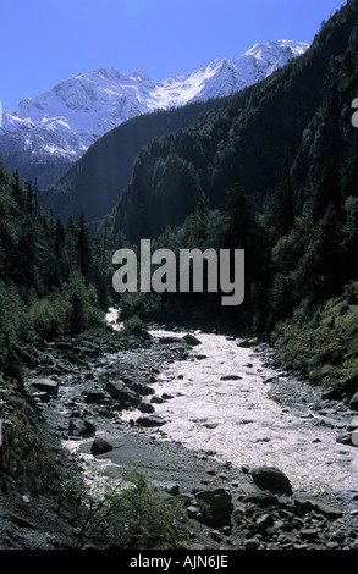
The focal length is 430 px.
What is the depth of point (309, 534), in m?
8.148
